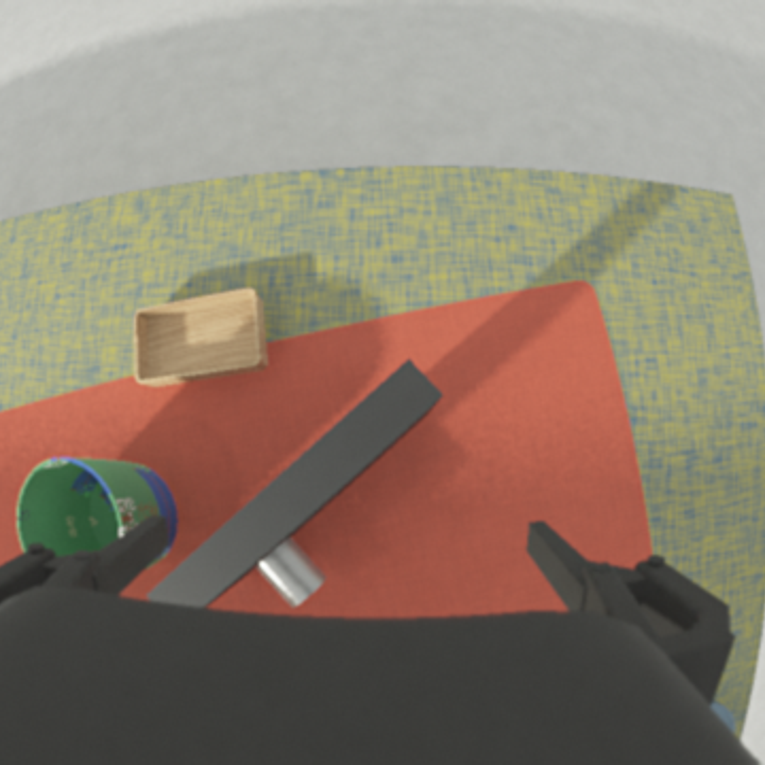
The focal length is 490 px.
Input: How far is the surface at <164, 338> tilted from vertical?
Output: 90 deg
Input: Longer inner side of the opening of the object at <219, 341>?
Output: 85 mm
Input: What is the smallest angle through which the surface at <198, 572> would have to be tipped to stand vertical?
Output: 90 deg
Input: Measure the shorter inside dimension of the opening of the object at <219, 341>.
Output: 47 mm
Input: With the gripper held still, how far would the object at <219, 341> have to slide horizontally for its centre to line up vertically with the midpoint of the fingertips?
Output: 151 mm
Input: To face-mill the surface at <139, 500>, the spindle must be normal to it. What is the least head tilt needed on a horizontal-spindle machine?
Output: 2 deg
